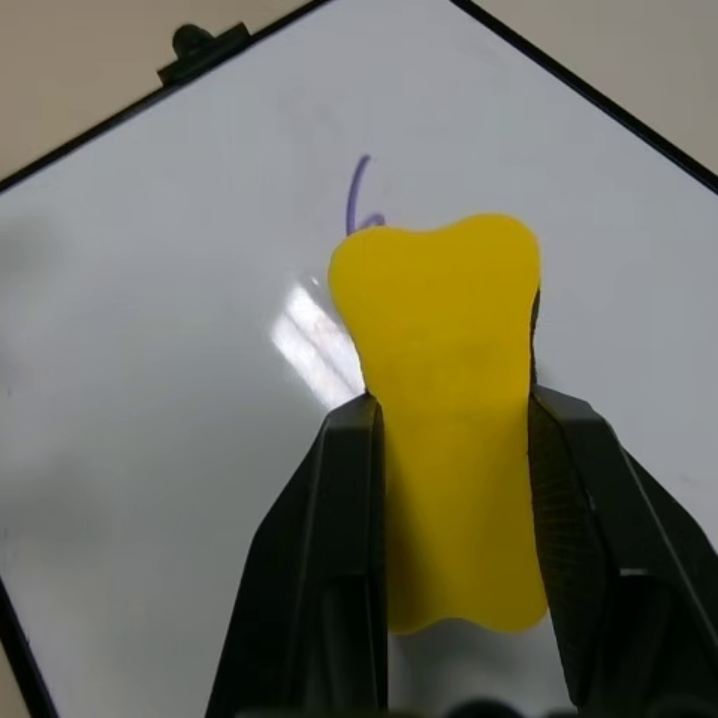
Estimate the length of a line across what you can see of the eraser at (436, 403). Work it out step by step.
Real span ~ 6.4 cm
Edges: (433, 229), (440, 617)
Span in the image = sqrt((440 - 433)**2 + (617 - 229)**2) = 388 px
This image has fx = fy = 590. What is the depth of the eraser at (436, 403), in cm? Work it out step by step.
Distance = focal length * real span / span in the image = 590 * 6.4 / 388 = 9.7 cm
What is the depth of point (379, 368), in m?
0.098
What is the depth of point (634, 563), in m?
0.062
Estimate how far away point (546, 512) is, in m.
0.084
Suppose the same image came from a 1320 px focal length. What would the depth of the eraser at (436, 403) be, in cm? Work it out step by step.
Distance = focal length * real span / span in the image = 1320 * 6.4 / 388 = 21.8 cm
